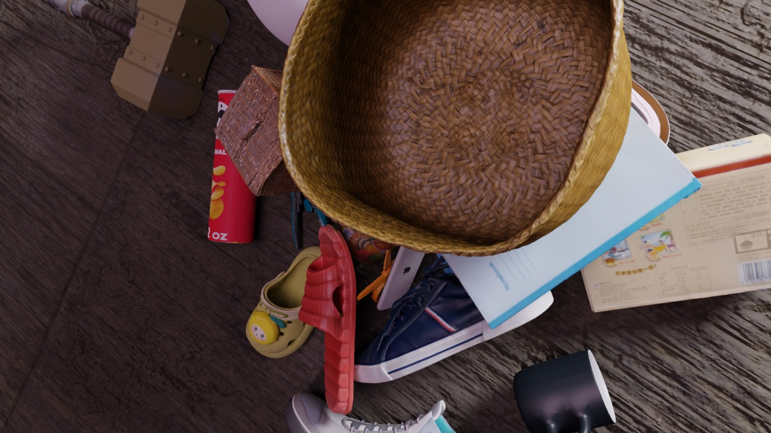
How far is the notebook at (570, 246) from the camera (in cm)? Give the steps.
Opposite edges: (465, 289), (670, 148)
Real size across the view ≈ 26.6 cm
Apparent size = √((670 - 465)² + (289 - 148)²) = 249 px
Focal length ≈ 550 px
Distance = focal length × real size / apparent size = 550 × 26.6 / 249 = 58.8 cm
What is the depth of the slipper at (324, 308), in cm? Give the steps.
Opposite edges: (331, 227), (331, 411)
Real size across the view ≈ 24.1 cm
Apparent size = 411 - 227 = 184 px
Distance = focal length × real size / apparent size = 550 × 24.1 / 184 = 72.0 cm
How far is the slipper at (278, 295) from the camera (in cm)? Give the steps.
Opposite edges: (315, 246), (266, 356)
Real size across the view ≈ 17.4 cm
Apparent size = √((315 - 266)² + (356 - 246)²) = 120 px
Distance = focal length × real size / apparent size = 550 × 17.4 / 120 = 79.8 cm
